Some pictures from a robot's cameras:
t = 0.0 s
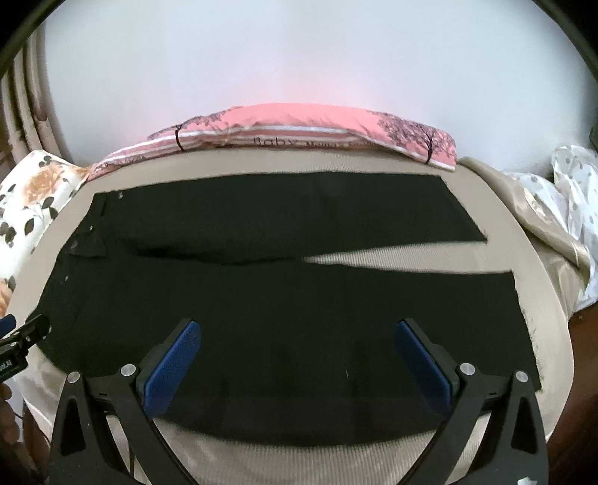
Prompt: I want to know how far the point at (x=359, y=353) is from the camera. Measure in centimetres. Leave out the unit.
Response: 19.4

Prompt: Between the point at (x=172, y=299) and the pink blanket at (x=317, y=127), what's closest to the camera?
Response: point at (x=172, y=299)

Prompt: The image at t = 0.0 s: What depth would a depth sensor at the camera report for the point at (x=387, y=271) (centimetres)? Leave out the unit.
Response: 25.5

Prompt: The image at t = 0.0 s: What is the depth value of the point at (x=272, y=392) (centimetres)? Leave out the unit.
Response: 17.2

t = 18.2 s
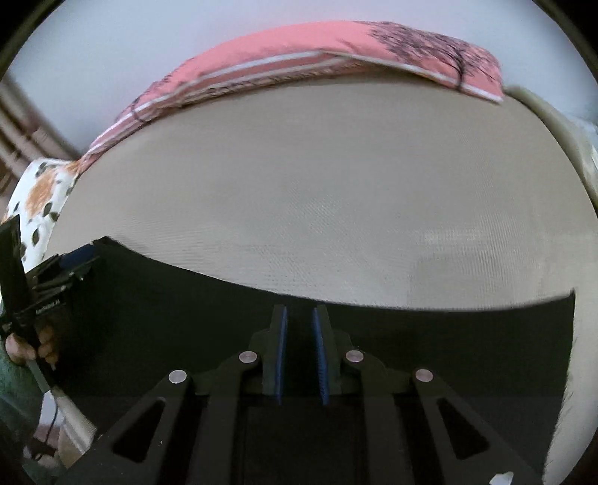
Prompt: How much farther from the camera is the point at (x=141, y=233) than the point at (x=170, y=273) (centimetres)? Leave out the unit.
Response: 5.0

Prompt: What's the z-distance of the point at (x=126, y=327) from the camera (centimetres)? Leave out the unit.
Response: 14.9

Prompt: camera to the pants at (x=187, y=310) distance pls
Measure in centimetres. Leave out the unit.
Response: 15.1

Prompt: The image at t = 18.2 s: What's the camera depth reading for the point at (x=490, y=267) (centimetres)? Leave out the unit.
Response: 12.3

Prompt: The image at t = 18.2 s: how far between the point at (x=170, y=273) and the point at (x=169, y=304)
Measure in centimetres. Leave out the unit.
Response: 2.8

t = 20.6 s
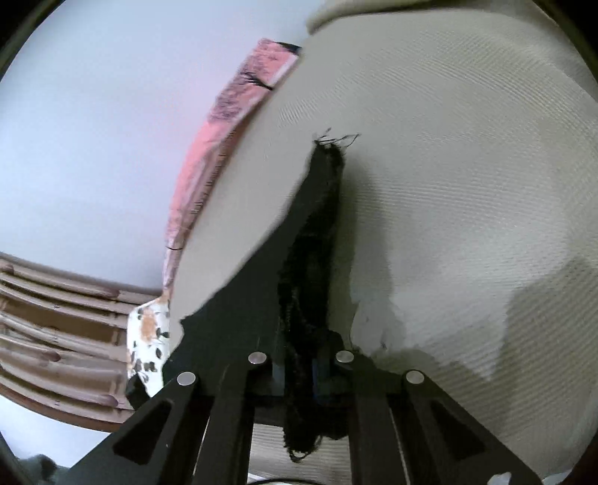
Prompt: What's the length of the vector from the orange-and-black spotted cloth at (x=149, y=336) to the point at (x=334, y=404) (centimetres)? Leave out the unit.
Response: 113.2

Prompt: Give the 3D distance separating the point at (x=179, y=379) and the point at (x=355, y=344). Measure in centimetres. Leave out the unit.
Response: 9.7

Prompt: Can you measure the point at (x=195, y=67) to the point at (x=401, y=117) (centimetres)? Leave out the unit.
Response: 60.3

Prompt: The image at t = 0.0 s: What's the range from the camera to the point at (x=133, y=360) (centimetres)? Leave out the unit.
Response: 17.8

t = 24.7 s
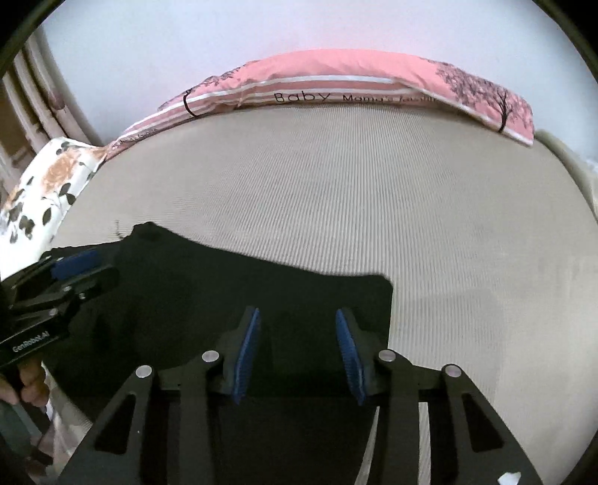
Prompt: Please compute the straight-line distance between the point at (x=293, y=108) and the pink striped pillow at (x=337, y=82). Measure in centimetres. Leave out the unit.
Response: 8.8

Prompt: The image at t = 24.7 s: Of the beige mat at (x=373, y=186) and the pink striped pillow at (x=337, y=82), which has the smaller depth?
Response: beige mat

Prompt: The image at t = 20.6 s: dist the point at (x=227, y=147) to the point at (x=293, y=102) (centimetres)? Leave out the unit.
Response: 27.8

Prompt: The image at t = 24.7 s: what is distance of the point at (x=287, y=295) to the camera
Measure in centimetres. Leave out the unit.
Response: 15.5

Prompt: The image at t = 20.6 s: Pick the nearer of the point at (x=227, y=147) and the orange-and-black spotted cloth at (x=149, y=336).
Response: point at (x=227, y=147)

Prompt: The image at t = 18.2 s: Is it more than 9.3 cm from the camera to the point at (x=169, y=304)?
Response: yes

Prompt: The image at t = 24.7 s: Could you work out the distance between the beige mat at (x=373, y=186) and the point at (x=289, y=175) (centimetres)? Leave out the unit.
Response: 8.8

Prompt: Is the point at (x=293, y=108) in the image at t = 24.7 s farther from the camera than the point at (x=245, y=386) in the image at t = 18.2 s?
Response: yes

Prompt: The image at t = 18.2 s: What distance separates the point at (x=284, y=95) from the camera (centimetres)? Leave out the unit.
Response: 26.1

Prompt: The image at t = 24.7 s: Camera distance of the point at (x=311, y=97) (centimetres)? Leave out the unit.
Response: 30.9

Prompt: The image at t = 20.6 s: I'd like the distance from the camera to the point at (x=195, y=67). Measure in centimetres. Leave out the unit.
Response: 41.4

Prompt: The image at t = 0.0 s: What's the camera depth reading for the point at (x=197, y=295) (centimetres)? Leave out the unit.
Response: 23.4

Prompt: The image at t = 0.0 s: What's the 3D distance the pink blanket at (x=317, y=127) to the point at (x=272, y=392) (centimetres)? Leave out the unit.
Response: 44.8

